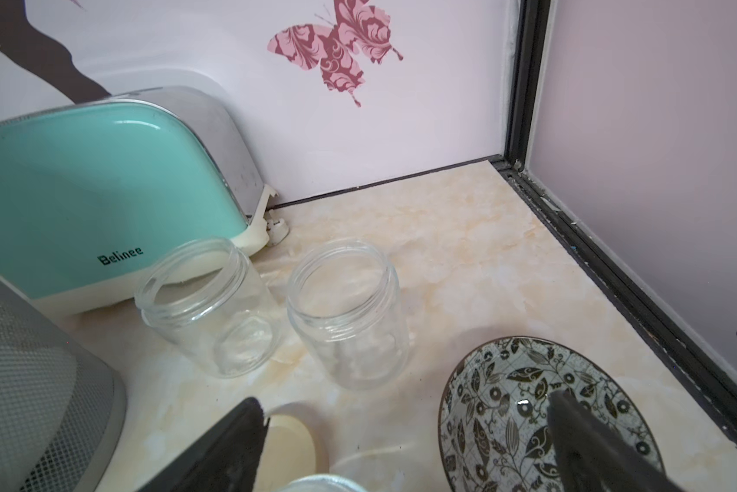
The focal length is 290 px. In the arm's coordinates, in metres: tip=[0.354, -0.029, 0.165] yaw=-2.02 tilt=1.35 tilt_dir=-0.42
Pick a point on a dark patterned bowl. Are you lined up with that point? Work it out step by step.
Dark patterned bowl: at (518, 401)
Going straight down, the gripper lands: below the picture
Gap right in the picture ≈ 0.069 m
Gap up in the picture ≈ 0.062 m
Picture right, in the arm's axes = (cos(yaw), sin(yaw)) = (cos(-2.02), sin(-2.02)) = (-0.434, -0.901)
Picture up, in the arm's axes = (-sin(yaw), cos(yaw)) = (0.901, -0.434)
Move = gap right × picture right + gap up × picture up = 0.069 × (-0.434, -0.901) + 0.062 × (0.901, -0.434) = (0.026, -0.089) m
New position = tip + move = (0.354, -0.029) + (0.026, -0.089) = (0.380, -0.118) m
Length of the move = √(0.026² + (-0.089)²) = 0.093 m
Lined up (within 0.02 m)? 0.093 ≥ 0.02, so no
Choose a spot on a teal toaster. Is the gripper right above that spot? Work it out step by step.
Teal toaster: at (113, 197)
Going straight down, the gripper lands: below the picture
Gap right in the picture ≈ -0.314 m
Gap up in the picture ≈ 0.219 m
Picture right, in the arm's axes = (cos(yaw), sin(yaw)) = (cos(-2.02), sin(-2.02)) = (-0.434, -0.901)
Picture up, in the arm's axes = (-sin(yaw), cos(yaw)) = (0.901, -0.434)
Move = gap right × picture right + gap up × picture up = -0.314 × (-0.434, -0.901) + 0.219 × (0.901, -0.434) = (0.334, 0.188) m
New position = tip + move = (0.354, -0.029) + (0.334, 0.188) = (0.688, 0.159) m
Length of the move = √(0.334² + 0.188²) = 0.383 m
Lined up (within 0.02 m)? 0.383 ≥ 0.02, so no
